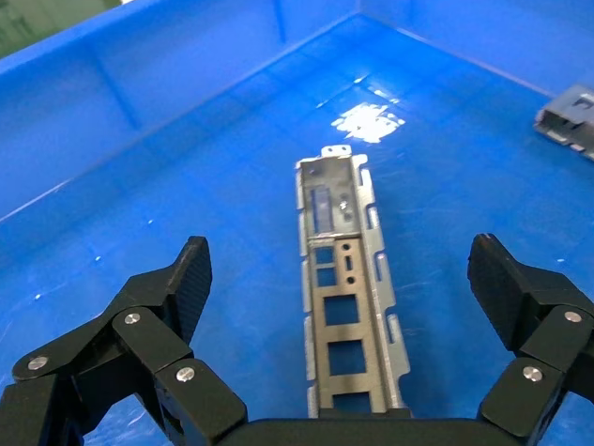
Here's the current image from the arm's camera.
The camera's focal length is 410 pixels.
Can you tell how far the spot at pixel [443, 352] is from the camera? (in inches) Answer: The camera is 6.7 in from the spot at pixel [443, 352].
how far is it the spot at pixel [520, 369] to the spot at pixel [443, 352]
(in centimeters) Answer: It comes to 9.1 cm.
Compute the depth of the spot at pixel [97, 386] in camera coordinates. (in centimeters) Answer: About 10.1 cm.
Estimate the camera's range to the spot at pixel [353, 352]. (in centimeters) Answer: It's about 16.5 cm away.
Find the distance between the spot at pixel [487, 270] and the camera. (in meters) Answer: Approximately 0.139 m.
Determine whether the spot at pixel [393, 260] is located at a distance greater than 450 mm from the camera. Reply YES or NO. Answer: NO
